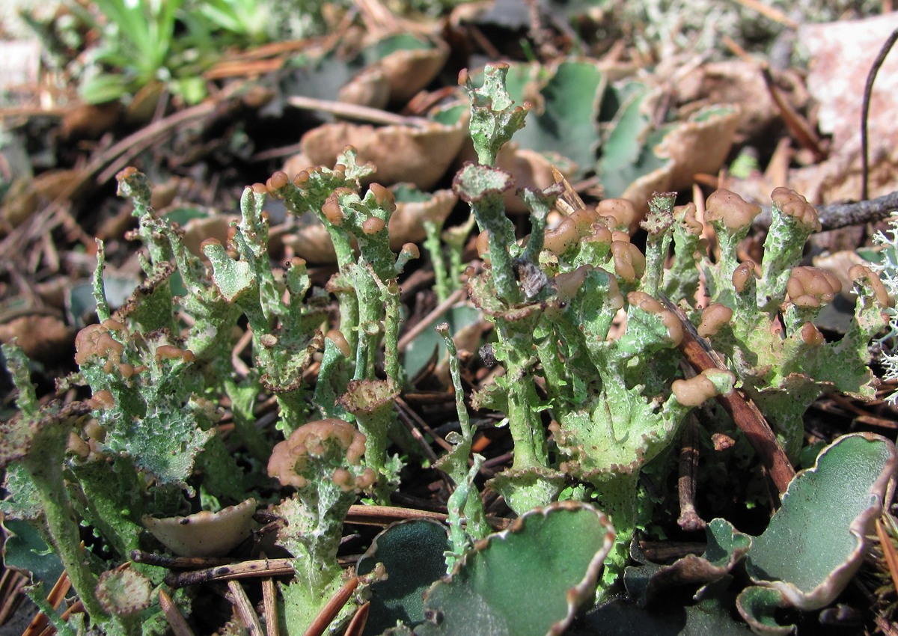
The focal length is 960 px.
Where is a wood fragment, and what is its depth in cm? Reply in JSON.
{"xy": [736, 405], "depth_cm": 8.9}
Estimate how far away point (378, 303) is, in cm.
9.2
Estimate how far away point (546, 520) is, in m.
0.081
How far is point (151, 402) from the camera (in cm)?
9.0
